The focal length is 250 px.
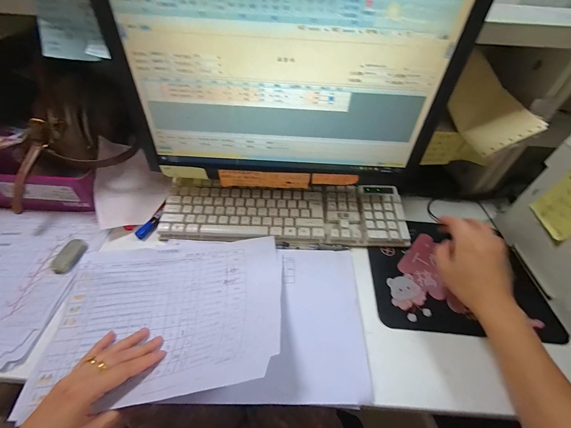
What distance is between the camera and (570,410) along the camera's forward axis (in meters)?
0.231

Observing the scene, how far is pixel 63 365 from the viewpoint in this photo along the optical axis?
11.82 inches

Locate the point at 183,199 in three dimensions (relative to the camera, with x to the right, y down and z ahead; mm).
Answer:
(-184, -26, 456)

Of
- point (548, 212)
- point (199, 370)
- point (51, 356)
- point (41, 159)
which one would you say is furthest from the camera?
point (41, 159)

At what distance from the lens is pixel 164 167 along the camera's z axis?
0.422 meters

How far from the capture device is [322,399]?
28.1cm

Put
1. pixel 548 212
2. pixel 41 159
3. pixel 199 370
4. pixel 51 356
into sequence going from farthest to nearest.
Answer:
pixel 41 159
pixel 548 212
pixel 51 356
pixel 199 370

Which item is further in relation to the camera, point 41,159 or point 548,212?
point 41,159

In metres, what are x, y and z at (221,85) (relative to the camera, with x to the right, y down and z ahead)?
(-0.087, -0.174, 0.342)

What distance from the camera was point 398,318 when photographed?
356mm

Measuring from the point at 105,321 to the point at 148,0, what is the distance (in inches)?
15.73

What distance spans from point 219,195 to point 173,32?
9.54 inches

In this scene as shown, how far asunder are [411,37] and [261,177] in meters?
0.273

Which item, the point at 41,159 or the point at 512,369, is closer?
the point at 512,369

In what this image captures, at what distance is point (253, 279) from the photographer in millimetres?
377

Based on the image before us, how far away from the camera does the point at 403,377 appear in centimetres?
31.1

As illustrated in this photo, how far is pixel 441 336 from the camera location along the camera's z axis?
343mm

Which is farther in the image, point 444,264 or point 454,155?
point 454,155

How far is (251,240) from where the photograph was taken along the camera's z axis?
0.421 meters

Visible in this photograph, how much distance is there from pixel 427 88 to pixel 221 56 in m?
0.273

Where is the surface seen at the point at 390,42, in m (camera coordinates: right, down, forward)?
(0.126, -0.206, 0.302)

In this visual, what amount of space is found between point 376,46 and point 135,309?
0.465 meters

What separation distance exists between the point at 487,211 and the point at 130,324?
652 millimetres
